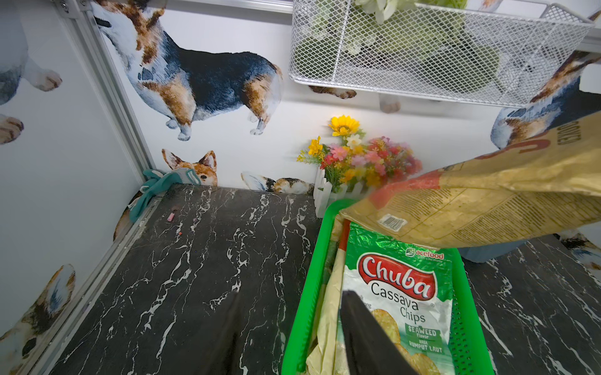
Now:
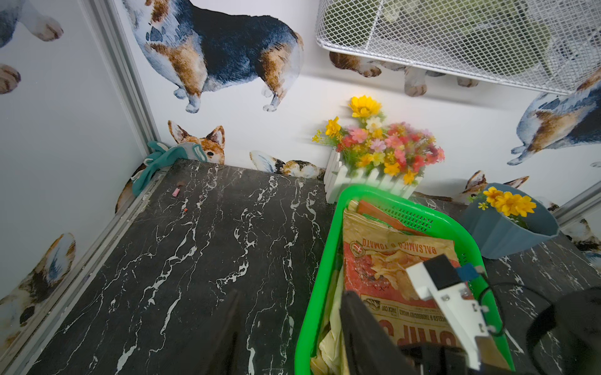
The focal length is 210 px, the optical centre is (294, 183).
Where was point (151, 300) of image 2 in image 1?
[147, 325]
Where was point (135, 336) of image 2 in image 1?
[132, 362]
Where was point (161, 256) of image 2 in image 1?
[156, 281]
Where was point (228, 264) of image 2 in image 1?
[222, 284]
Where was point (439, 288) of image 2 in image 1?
moved
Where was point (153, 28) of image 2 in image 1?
[144, 69]
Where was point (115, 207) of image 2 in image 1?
[113, 234]
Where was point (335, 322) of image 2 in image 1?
[321, 336]
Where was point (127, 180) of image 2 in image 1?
[124, 208]
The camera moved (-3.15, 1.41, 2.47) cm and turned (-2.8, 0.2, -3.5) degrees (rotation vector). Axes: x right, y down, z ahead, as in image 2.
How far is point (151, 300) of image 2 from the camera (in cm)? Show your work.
In image 1: (147, 325)
Lens distortion: small, but non-square pixels can throw off triangulation
Depth by eye ≈ 34.9 cm
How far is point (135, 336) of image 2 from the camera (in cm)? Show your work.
In image 1: (132, 362)
Lens distortion: small, but non-square pixels can throw off triangulation
Depth by eye ≈ 31.5 cm
